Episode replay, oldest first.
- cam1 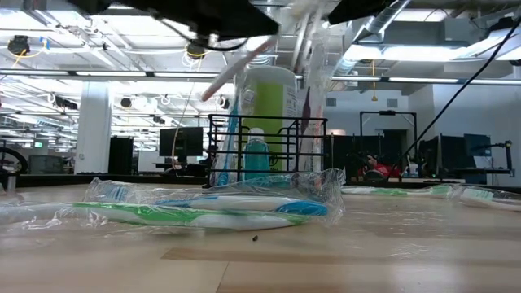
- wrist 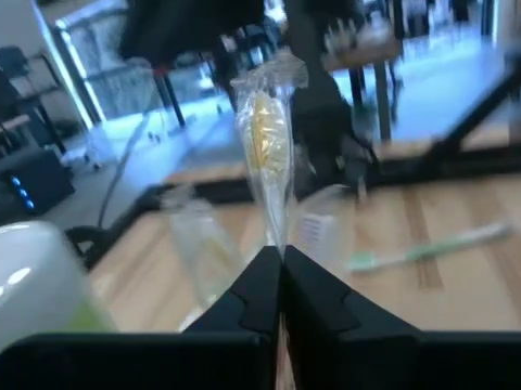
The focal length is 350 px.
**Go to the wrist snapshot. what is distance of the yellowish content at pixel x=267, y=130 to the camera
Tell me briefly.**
Depth: 0.120 m.

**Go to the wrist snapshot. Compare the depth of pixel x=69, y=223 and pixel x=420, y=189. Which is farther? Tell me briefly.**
Farther: pixel x=69, y=223

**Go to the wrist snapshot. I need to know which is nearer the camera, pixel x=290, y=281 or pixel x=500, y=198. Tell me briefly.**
Closer: pixel x=290, y=281

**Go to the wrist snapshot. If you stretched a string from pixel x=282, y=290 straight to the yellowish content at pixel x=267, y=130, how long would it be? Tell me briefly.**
Somewhere around 0.057 m.

